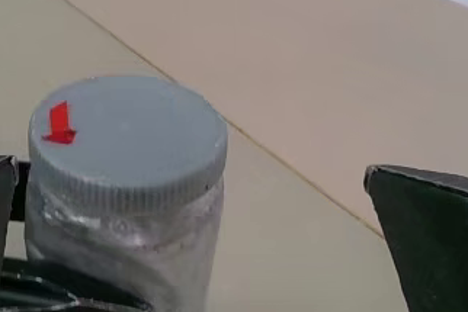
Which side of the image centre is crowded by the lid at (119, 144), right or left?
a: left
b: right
a
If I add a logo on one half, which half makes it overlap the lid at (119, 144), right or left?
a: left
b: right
a
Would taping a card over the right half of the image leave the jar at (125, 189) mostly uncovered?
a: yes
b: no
a
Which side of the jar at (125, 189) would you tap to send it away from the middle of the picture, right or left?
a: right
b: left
a
